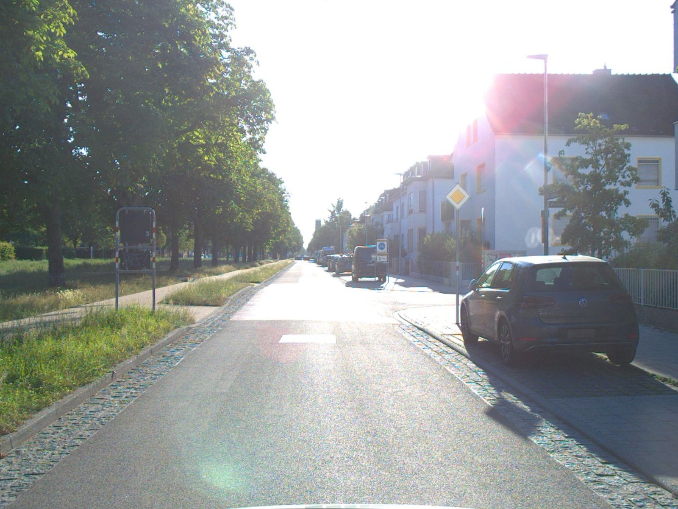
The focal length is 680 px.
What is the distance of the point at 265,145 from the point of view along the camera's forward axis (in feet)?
106

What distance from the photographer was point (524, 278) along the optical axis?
30.6ft

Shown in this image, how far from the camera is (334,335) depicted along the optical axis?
12.6 metres

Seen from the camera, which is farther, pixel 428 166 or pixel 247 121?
pixel 428 166

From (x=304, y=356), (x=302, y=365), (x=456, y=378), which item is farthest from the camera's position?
(x=304, y=356)

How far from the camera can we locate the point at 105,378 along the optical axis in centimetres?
794

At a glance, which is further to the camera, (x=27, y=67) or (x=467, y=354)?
(x=27, y=67)

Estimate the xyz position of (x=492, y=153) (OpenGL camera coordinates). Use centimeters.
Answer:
(819, 515, -3679)

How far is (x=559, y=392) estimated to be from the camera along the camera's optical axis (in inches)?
300

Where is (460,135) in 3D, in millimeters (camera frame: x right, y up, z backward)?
(7840, 7307, -44174)

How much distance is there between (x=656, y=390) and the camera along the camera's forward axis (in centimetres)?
769

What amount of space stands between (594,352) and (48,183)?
1761 centimetres

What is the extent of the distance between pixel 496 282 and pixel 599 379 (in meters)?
2.60

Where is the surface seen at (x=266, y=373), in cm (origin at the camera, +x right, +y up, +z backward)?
(-89, -139, -843)

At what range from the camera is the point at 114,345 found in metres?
9.30

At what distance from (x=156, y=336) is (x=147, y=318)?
130 cm

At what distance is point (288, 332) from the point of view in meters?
13.0

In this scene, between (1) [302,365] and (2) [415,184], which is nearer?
(1) [302,365]

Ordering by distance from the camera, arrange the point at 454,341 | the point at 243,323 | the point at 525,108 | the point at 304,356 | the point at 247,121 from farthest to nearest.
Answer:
the point at 525,108 > the point at 247,121 > the point at 243,323 > the point at 454,341 > the point at 304,356

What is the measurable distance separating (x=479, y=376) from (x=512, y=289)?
59.1 inches

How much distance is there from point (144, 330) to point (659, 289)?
1003cm

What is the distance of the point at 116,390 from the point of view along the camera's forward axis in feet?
24.4

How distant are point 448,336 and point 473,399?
5.68m
